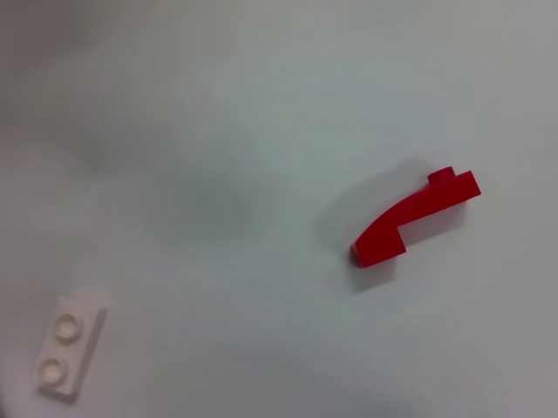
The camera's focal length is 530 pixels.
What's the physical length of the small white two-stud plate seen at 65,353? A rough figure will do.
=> I'd put the small white two-stud plate seen at 65,353 at 4 cm.
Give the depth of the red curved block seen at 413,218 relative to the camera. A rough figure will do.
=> 18 cm.
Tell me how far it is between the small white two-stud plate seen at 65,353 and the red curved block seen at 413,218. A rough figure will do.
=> 13 cm
